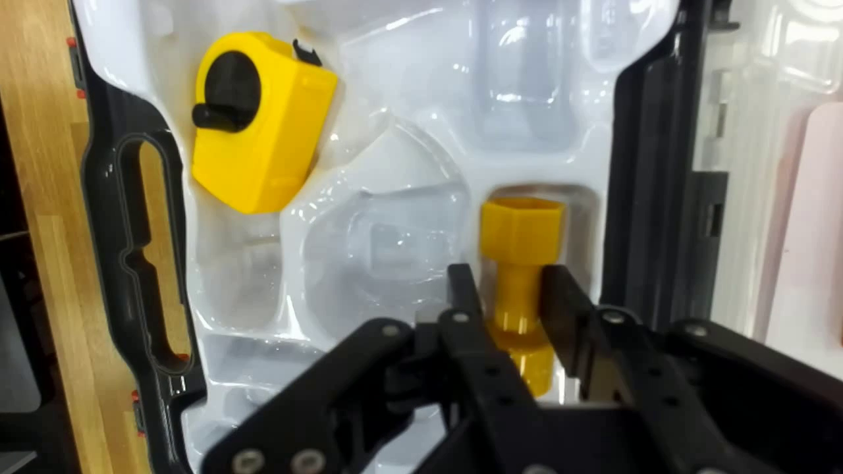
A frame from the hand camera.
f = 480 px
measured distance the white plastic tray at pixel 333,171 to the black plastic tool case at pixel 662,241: 11.0 cm.
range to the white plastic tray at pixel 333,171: 17.2 cm.
